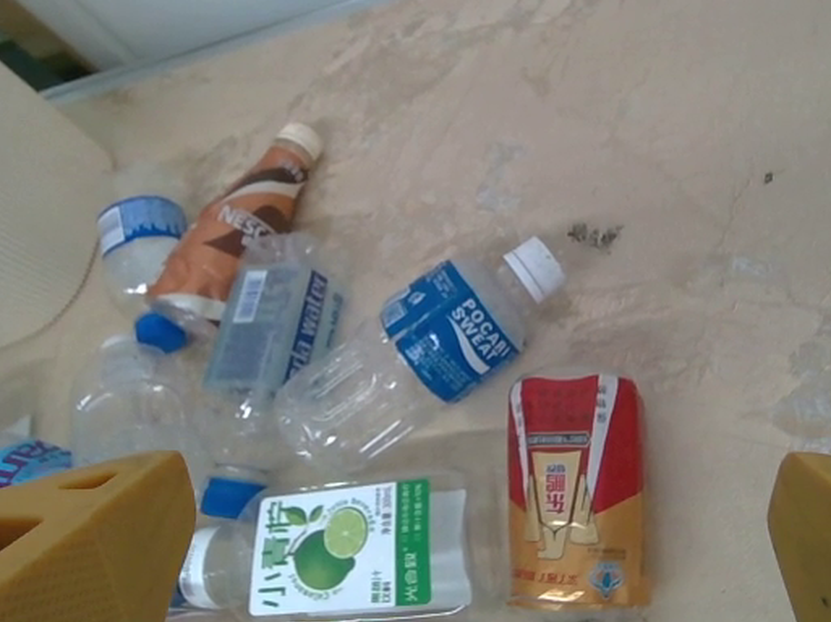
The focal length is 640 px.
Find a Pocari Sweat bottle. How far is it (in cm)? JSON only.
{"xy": [452, 328], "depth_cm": 30.6}
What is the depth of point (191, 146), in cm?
55.8
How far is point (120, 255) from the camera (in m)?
0.437
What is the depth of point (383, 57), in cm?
52.0
